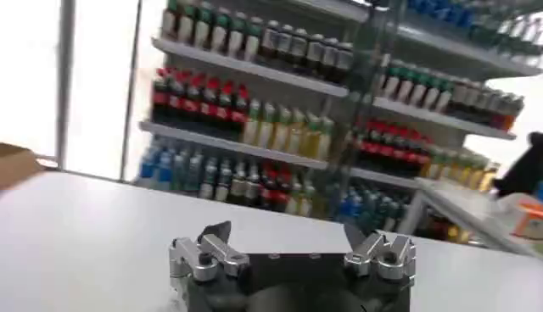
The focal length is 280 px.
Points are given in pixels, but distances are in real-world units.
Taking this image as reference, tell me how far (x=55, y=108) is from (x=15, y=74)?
302mm

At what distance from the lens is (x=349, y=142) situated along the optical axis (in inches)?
49.19

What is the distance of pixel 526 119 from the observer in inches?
81.94

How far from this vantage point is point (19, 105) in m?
1.81

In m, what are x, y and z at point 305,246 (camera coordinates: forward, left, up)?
(0.505, -0.060, -0.156)

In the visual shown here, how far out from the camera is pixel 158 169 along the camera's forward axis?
51.50 inches

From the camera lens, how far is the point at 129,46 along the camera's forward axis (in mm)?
1739

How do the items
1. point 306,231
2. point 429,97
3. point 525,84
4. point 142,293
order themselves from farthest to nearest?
point 525,84 > point 429,97 > point 306,231 > point 142,293

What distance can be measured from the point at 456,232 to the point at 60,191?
179.0cm

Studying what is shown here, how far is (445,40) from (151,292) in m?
1.57

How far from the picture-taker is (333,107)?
1689 mm

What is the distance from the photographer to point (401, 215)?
4.926 ft

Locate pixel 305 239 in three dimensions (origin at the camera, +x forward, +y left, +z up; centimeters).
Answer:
(52.6, -6.3, -15.0)

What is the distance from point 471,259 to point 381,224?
0.91 metres

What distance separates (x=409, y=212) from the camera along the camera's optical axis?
52.21 inches

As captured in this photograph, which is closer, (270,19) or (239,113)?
(239,113)

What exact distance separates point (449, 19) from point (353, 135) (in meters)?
0.75

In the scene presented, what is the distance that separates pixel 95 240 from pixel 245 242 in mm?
217

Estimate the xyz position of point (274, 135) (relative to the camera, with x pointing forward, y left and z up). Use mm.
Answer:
(1342, -10, 117)

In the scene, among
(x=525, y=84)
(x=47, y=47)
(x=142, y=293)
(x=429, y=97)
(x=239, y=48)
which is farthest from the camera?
(x=525, y=84)

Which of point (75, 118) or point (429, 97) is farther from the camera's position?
point (75, 118)

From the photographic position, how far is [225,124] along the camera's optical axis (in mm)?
1314
